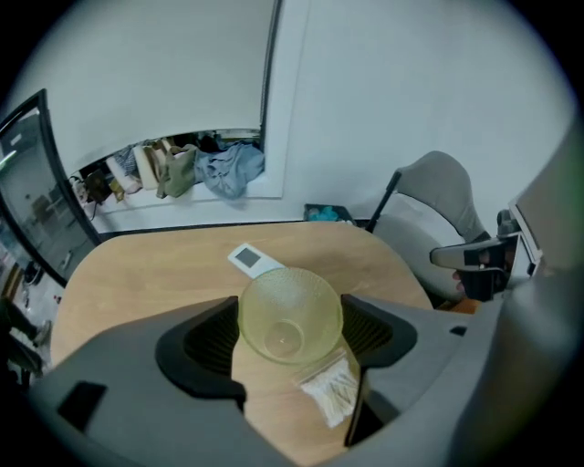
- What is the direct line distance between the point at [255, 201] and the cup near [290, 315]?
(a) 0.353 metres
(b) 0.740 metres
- (b) 0.740 metres
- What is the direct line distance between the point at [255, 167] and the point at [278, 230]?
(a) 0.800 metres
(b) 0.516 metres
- (b) 0.516 metres
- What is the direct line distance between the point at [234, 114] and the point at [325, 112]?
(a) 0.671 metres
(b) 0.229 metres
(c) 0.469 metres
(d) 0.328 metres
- (c) 0.469 metres
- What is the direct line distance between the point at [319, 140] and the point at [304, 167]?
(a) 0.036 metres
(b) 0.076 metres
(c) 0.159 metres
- (c) 0.159 metres
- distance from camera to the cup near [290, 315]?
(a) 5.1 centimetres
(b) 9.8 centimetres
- (b) 9.8 centimetres
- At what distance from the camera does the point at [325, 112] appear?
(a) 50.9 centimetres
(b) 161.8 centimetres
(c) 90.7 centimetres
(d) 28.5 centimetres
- (a) 50.9 centimetres
